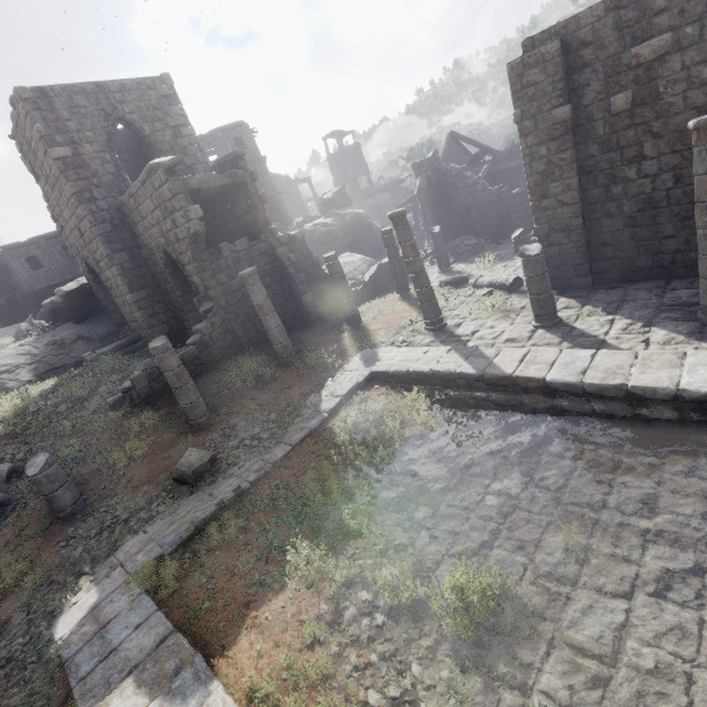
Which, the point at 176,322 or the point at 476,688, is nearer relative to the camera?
the point at 476,688

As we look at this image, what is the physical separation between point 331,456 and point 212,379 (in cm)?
598

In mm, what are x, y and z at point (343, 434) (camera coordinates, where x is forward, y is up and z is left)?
(8972, -1813, 233)

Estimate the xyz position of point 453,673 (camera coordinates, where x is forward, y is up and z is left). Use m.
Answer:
(4.43, -3.51, -1.09)

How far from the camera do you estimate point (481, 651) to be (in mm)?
4597

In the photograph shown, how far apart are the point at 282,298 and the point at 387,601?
12.5 metres

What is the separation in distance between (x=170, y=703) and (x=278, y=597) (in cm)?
176

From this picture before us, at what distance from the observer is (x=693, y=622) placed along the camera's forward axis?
13.7 feet

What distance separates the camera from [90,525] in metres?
8.48

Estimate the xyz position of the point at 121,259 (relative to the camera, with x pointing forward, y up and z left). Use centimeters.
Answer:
(1627, 386, 958)

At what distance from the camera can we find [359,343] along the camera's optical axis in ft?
44.3

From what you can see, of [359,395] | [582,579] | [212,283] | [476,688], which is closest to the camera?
[476,688]

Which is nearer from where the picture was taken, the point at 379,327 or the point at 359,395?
the point at 359,395

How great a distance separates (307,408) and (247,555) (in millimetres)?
4386

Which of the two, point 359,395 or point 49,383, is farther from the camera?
point 49,383

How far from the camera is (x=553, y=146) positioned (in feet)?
35.3

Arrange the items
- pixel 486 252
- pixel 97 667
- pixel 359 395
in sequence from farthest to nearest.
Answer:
pixel 486 252 → pixel 359 395 → pixel 97 667

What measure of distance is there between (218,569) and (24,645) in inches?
127

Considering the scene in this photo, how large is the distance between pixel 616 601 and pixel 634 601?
170 mm

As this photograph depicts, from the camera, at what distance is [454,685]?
14.4 feet

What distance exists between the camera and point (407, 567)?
578 cm

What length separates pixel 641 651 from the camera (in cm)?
411

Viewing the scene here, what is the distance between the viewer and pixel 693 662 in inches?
154
